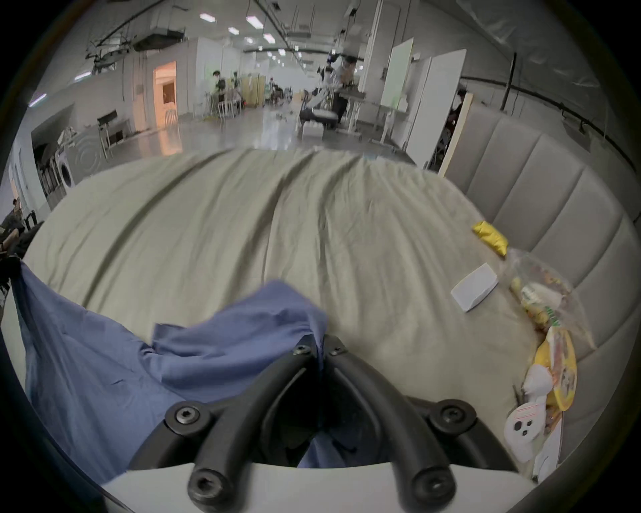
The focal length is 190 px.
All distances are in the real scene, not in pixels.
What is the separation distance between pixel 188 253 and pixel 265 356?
187 millimetres

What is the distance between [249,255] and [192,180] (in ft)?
0.994

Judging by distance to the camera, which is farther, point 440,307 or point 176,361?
point 440,307

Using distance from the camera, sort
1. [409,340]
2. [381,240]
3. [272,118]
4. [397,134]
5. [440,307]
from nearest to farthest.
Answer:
[409,340] → [440,307] → [381,240] → [397,134] → [272,118]

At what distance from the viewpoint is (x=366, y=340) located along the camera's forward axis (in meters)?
0.189

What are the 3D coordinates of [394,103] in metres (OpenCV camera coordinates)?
(1.232, -2.560, 2.337)

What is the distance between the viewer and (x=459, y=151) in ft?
1.693

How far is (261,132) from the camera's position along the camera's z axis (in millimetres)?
2716

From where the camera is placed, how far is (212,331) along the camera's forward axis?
156 millimetres

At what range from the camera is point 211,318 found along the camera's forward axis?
0.173 metres

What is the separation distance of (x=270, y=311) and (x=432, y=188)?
0.587 meters

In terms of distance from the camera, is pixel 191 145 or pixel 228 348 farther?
pixel 191 145

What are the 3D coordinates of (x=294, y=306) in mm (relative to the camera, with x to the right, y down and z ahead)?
(-26, 49, 181)

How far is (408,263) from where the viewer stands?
0.895ft

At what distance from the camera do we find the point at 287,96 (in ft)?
15.292

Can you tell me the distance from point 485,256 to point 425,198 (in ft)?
0.708

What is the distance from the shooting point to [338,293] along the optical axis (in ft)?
0.732

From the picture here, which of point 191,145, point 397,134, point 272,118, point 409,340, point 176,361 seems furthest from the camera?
point 272,118

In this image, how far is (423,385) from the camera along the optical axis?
6.16 inches

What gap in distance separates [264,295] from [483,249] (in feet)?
1.533

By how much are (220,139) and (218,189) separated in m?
3.097

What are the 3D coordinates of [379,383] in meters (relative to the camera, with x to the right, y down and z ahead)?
(0.023, 0.049, 0.061)

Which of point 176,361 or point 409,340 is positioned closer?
point 176,361
